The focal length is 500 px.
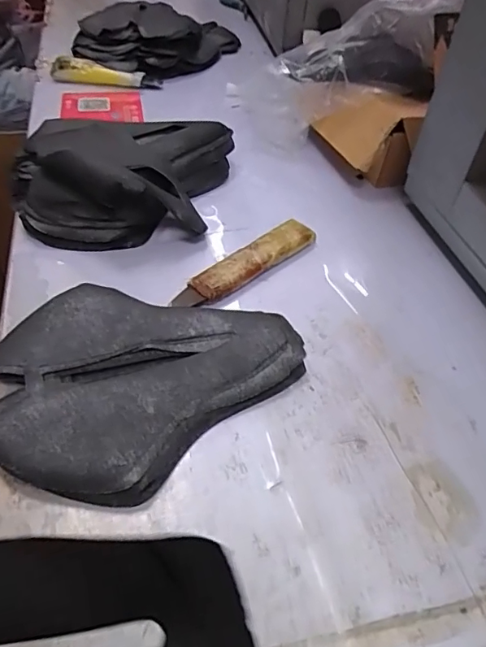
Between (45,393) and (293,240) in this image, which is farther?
(293,240)

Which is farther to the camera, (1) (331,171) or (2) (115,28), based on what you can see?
(2) (115,28)

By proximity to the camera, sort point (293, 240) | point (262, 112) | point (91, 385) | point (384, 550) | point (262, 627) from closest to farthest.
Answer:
point (262, 627), point (384, 550), point (91, 385), point (293, 240), point (262, 112)

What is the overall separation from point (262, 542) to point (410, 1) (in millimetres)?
618

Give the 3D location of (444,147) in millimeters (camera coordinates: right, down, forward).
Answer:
(216, -189, 537)

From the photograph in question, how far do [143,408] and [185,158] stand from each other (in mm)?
332

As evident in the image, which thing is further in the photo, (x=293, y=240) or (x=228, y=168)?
(x=228, y=168)

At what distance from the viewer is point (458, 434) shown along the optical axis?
1.384 ft

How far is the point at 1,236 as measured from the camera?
52.58 inches

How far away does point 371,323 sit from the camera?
0.50 m

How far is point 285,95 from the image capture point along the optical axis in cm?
65.7

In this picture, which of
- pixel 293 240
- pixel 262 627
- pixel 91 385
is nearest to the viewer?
pixel 262 627

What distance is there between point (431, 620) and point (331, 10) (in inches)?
33.30

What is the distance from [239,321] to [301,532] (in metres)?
0.18

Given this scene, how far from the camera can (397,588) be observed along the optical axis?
0.34 metres

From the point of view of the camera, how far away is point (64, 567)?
16.1cm

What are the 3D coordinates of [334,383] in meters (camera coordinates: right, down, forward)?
(0.079, 0.051, 0.446)

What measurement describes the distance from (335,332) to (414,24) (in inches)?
15.42

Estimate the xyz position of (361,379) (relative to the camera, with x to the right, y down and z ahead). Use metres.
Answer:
(0.103, 0.049, 0.452)

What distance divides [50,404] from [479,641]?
32.5 centimetres

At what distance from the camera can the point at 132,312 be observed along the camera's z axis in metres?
0.45

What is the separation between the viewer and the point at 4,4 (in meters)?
1.71

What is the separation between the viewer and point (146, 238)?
54.5 centimetres
